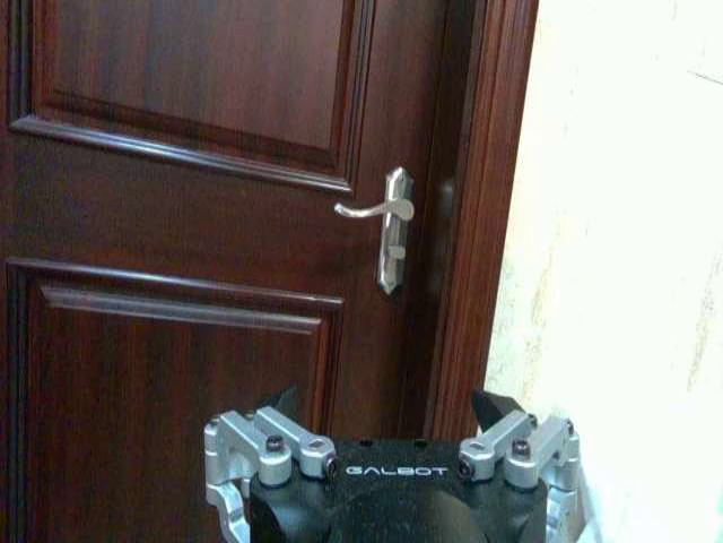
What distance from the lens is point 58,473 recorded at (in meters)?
0.53

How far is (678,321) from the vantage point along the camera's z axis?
589mm

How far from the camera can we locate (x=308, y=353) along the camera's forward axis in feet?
1.88

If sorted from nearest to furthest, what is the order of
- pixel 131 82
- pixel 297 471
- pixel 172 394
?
pixel 297 471
pixel 131 82
pixel 172 394

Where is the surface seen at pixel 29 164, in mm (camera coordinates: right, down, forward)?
(-430, -108, 464)

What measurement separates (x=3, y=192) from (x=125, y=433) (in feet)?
0.93

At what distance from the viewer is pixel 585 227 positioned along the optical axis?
1.739ft

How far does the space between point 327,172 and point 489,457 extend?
1.506 ft

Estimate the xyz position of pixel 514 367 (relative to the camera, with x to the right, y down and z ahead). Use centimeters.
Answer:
(21.2, 9.7, 53.4)

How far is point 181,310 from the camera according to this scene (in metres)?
0.53

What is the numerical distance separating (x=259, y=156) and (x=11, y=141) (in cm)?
29.7

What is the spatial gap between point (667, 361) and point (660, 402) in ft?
0.17

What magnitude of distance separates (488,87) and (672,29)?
29.5cm

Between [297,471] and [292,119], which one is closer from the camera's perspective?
[297,471]

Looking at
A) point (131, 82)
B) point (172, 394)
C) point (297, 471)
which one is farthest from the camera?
point (172, 394)

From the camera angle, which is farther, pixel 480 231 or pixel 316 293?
pixel 316 293

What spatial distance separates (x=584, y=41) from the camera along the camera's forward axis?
1.616 ft

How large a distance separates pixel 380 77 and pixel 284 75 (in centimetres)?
13.7

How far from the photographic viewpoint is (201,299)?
1.736 feet

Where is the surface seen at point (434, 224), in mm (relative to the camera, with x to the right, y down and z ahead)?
(96, -58, 537)

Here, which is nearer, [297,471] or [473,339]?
[297,471]

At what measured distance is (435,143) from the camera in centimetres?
54.8

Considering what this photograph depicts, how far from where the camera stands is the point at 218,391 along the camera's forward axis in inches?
21.77
